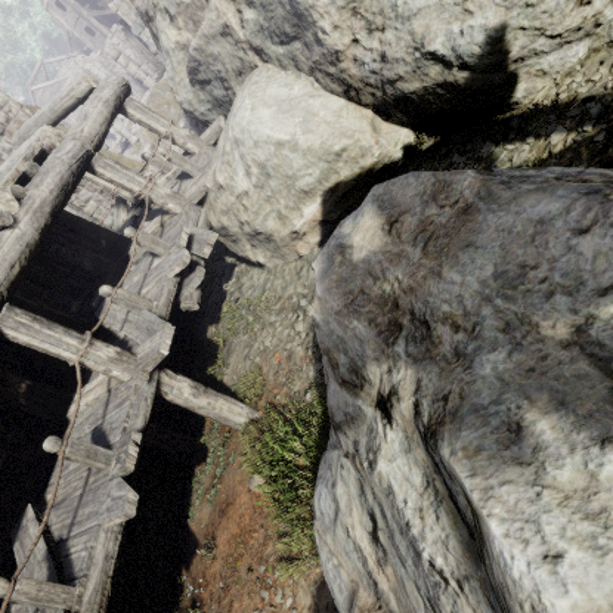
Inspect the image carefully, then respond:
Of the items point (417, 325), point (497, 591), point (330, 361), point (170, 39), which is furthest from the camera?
point (170, 39)

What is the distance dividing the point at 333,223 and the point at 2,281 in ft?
16.6

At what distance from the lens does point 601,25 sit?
18.8 feet

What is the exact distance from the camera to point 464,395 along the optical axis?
1.89m

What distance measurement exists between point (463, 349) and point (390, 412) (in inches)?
21.5

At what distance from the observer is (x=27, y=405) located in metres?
7.29

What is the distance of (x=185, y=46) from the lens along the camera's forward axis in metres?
10.9

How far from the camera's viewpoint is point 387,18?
661 cm

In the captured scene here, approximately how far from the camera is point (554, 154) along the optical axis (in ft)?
18.2

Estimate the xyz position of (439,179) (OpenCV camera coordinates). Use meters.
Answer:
(0.76, -0.71, 2.77)

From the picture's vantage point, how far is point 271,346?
27.5 ft

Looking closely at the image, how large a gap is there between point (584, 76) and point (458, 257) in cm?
489

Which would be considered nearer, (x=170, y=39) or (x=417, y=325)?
(x=417, y=325)

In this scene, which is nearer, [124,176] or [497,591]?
[497,591]

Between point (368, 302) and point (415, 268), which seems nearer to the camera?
point (415, 268)

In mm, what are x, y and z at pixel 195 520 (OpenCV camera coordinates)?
(-1876, 3638, 7729)

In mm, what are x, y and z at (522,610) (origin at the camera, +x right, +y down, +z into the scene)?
(609, 861, 1283)

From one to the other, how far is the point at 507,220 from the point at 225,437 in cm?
700

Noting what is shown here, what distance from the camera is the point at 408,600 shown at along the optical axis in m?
2.42

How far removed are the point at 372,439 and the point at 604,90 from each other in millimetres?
5129

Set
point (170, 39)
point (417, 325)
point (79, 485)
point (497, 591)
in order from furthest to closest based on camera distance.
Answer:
point (170, 39), point (79, 485), point (417, 325), point (497, 591)

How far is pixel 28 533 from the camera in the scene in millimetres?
5847

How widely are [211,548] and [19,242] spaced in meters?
5.33
